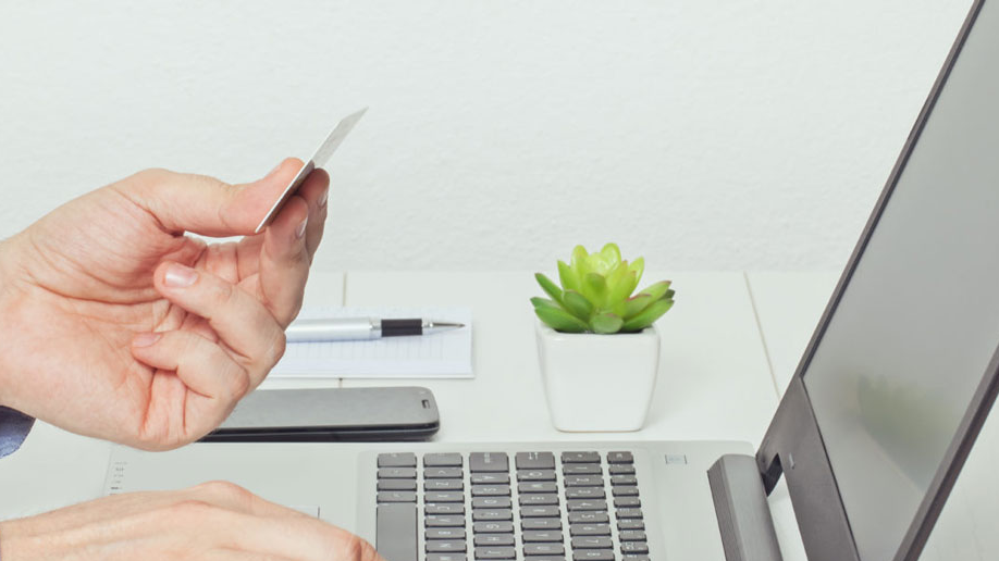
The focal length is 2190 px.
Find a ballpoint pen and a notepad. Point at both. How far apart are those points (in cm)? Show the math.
Ballpoint pen: at (362, 327), depth ≈ 108.4 cm
Notepad: at (385, 350), depth ≈ 108.0 cm
Offset in the image plane ≈ 1.6 cm
Depth offset = 108.4 - 108.0 = 0.4 cm
Straight-line distance = √(offset in the image plane² + depth offset²) = √(1.6² + 0.4²) = 1.6 cm
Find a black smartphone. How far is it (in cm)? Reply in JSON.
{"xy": [331, 416], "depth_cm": 98.7}
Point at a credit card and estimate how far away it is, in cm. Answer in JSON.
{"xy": [315, 163], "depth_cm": 80.8}
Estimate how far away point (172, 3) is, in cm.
120.6
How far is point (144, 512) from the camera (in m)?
0.756
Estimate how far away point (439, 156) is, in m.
1.258
